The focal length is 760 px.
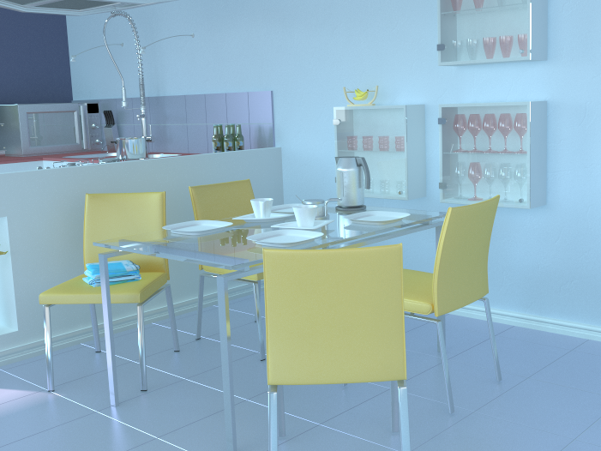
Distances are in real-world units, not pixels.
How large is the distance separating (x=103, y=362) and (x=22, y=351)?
0.37m

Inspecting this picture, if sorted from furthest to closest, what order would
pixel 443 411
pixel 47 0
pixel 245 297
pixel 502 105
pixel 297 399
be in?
pixel 245 297, pixel 47 0, pixel 502 105, pixel 297 399, pixel 443 411

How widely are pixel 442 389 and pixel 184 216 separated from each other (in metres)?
1.72

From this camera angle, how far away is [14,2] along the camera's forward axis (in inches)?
147

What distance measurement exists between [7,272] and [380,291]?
202 cm

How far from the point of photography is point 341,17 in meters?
3.92

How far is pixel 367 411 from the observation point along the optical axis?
2600 millimetres

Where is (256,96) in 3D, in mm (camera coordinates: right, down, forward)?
(-252, -748, 4414)

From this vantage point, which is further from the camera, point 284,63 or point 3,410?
point 284,63

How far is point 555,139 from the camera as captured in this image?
3209mm

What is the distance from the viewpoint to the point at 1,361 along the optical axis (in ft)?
10.7

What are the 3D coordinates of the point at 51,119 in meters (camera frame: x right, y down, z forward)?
(-1.71, -0.73, 5.30)

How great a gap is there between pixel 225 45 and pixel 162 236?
211 centimetres

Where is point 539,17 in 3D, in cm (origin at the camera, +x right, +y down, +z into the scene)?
(99, -86, 310)

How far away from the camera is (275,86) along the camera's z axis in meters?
4.32

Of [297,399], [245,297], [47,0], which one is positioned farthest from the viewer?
[245,297]

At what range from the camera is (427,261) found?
377 centimetres

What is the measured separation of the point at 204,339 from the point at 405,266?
1.09 m

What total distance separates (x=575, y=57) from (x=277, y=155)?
1.81 meters

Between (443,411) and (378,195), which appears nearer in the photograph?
(443,411)

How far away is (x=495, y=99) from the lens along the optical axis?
3376mm

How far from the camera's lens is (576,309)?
10.7ft

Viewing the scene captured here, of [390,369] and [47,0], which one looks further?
[47,0]
